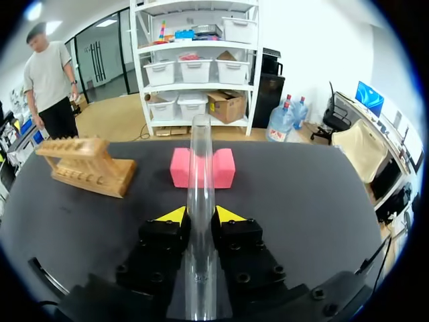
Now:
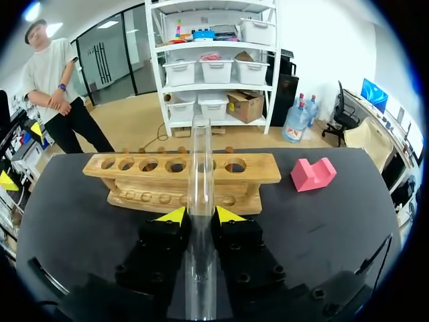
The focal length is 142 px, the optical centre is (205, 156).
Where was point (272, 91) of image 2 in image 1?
[253, 91]
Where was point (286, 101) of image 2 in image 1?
[272, 102]
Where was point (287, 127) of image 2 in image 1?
[271, 129]
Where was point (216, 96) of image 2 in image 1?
[196, 96]
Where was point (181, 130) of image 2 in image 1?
[162, 129]
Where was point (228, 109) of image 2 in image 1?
[209, 109]
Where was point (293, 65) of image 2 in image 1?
[280, 65]
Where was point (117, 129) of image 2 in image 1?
[106, 127]
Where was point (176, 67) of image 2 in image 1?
[156, 67]
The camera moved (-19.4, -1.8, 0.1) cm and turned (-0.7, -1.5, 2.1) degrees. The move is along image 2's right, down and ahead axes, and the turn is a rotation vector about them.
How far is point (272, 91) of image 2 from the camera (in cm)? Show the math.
In image 1: (253, 91)
Lens distortion: too large to triangulate
Depth ≈ 120.3 cm
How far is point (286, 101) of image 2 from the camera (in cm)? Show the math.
In image 1: (272, 102)
Lens distortion: too large to triangulate
Depth ≈ 140.8 cm
